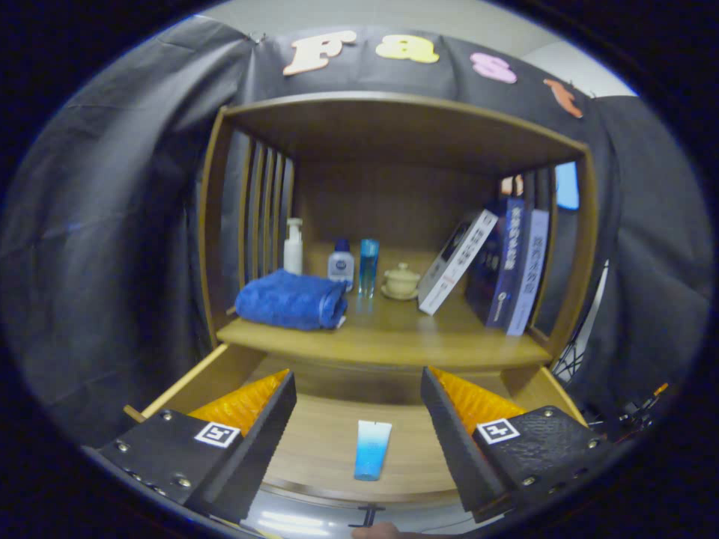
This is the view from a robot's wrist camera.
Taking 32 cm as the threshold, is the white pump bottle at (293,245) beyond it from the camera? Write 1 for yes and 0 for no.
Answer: 1
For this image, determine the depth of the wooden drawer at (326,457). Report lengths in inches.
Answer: 8.6 in
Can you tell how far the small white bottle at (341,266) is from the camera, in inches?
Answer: 22.1 in
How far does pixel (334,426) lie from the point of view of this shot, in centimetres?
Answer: 27.8 cm
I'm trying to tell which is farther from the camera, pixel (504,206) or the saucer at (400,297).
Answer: the saucer at (400,297)
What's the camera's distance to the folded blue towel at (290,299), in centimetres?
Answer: 35.5 cm
